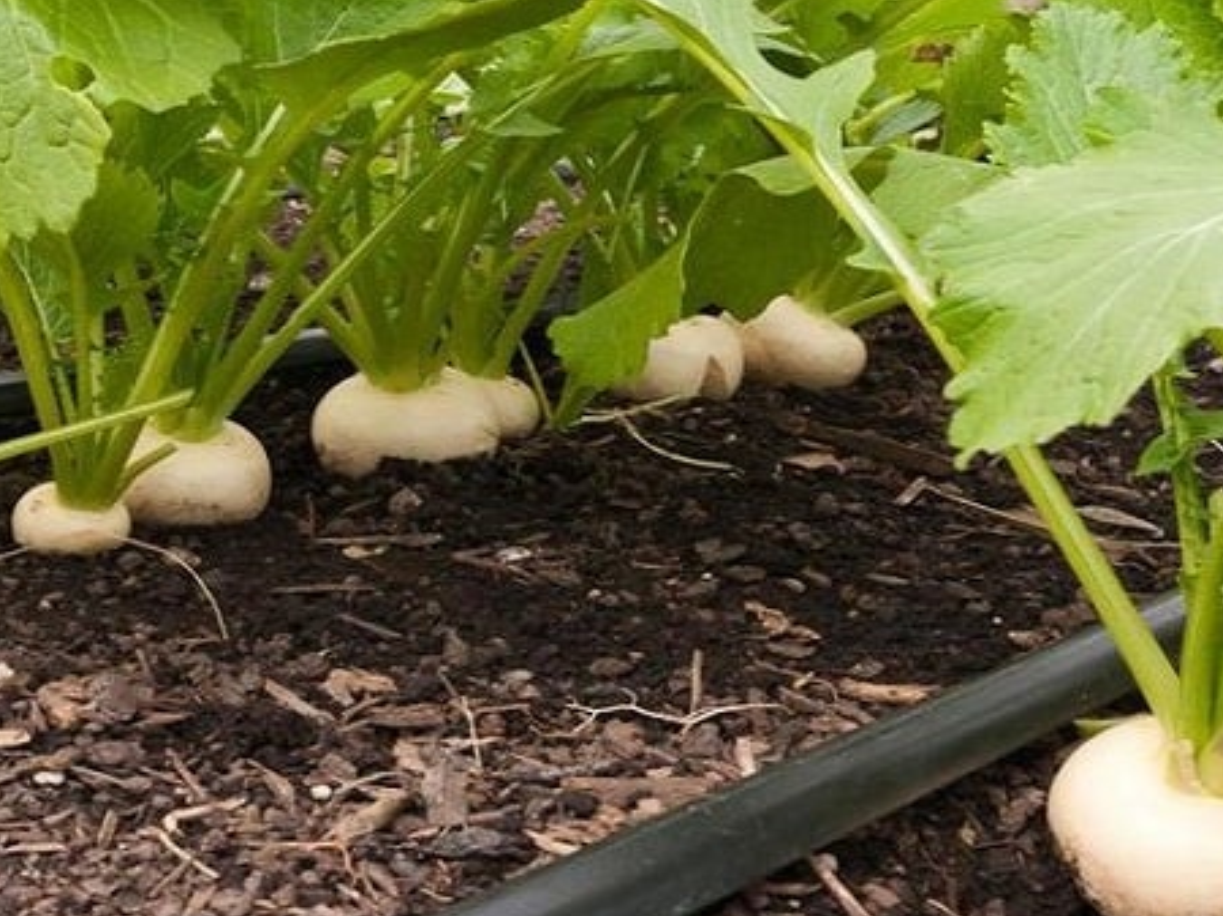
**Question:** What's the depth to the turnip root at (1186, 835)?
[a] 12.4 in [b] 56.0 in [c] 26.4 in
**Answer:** c

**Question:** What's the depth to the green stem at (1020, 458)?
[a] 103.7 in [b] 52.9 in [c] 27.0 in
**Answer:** c

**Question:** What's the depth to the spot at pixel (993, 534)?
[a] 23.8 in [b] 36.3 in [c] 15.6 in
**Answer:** b

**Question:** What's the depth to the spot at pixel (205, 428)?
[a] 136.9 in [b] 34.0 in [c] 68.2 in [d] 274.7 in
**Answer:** b

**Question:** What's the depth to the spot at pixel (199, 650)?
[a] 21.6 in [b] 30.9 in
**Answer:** b

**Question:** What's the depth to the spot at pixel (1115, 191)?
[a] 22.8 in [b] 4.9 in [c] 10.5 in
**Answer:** a

